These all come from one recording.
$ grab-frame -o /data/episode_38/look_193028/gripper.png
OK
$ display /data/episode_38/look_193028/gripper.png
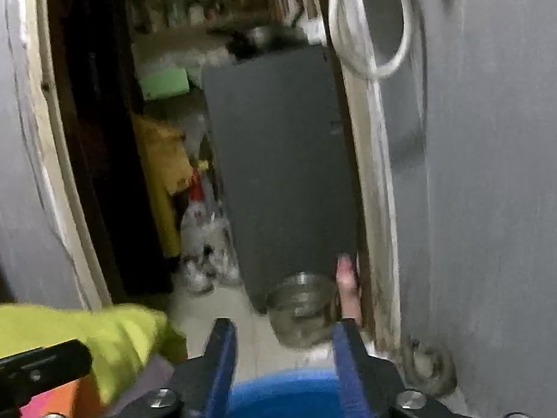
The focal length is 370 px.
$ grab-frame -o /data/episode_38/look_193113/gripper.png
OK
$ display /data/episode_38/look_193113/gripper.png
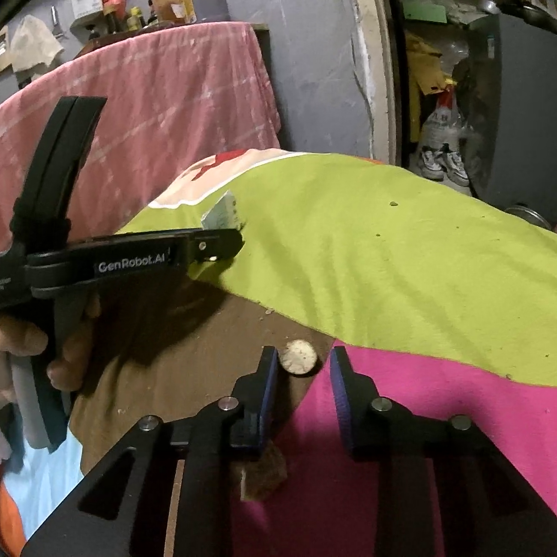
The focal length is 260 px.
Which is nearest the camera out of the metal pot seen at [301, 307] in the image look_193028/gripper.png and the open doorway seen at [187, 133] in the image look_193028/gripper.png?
the metal pot
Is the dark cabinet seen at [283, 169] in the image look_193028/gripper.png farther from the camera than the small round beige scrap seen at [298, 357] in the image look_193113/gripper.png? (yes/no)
yes
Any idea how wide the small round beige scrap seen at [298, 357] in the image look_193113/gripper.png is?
18 millimetres
